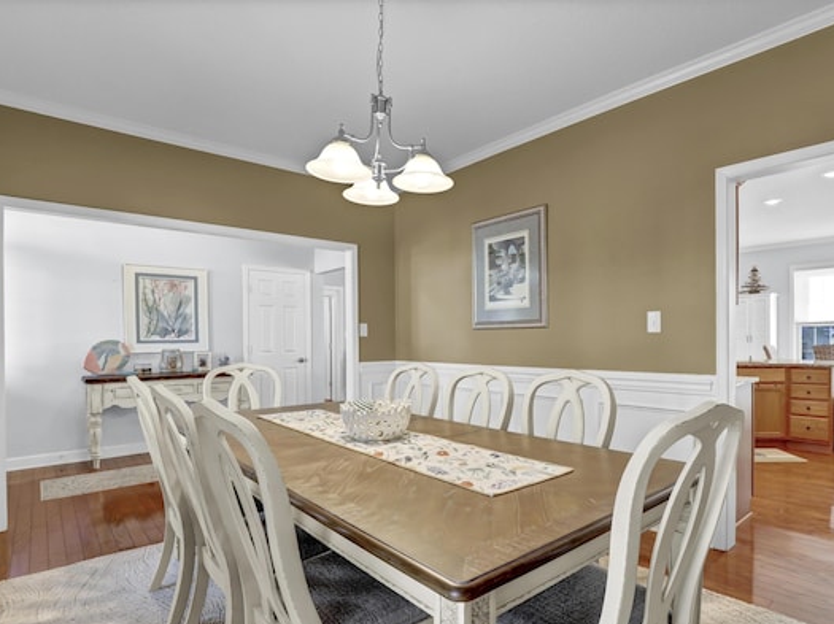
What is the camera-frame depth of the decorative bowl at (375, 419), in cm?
189.6
